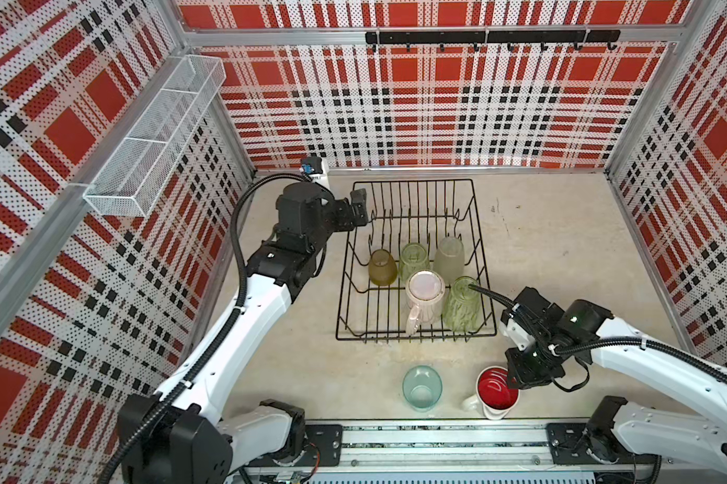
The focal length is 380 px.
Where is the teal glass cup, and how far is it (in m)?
(422, 385), 0.816 m
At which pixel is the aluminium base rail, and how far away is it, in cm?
(460, 465), 73.6 cm
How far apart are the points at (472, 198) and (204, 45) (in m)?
0.772
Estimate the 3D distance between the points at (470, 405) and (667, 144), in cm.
82.6
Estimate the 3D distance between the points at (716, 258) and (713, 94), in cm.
36.6
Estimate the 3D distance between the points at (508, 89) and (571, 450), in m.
0.863
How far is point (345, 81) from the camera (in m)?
1.040
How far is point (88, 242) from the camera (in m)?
0.664
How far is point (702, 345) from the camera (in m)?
0.898
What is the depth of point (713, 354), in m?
0.868
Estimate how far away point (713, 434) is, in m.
0.496
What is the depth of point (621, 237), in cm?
107.0
